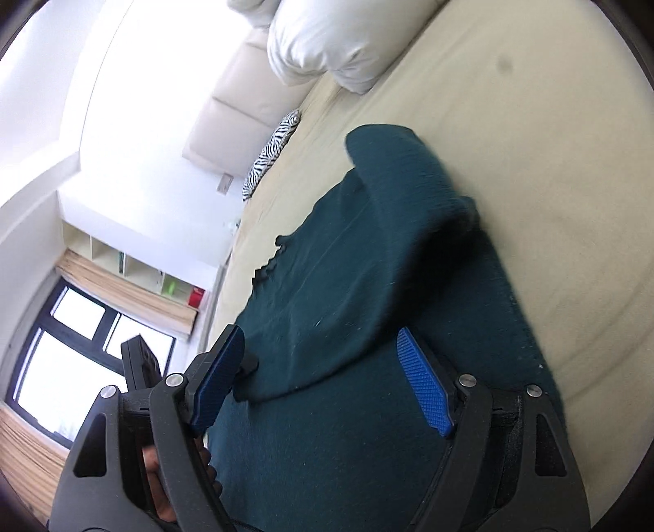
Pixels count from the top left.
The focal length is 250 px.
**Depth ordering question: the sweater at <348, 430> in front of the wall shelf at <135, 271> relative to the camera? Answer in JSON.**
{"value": true}

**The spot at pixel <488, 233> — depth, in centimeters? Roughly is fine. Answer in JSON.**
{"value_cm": 11}

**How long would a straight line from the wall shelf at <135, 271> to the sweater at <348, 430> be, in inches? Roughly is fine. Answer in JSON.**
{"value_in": 107}

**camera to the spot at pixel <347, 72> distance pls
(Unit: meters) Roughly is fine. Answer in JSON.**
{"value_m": 0.37}

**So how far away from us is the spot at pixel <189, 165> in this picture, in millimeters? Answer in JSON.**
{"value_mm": 1712}

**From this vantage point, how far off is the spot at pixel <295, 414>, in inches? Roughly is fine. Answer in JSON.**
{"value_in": 7}

